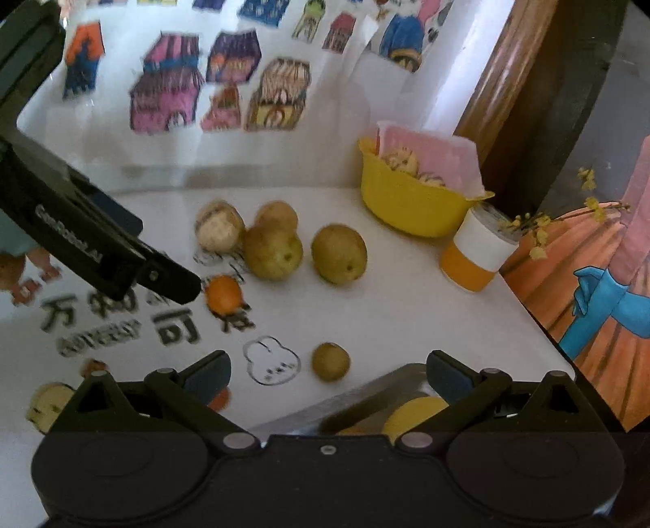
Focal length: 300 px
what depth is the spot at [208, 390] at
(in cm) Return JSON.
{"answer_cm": 10.1}

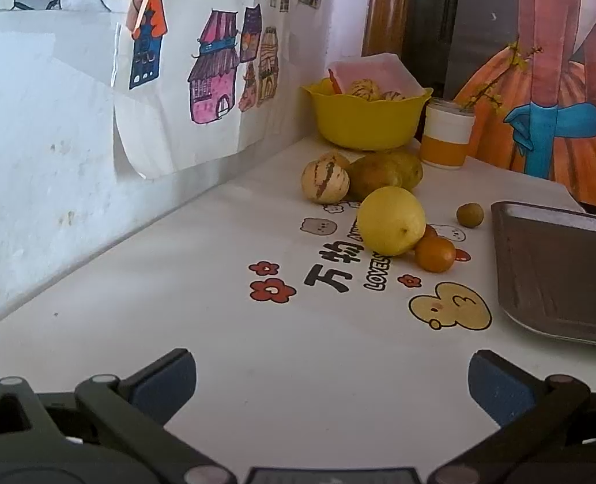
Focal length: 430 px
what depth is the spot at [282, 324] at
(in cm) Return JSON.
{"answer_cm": 25.0}

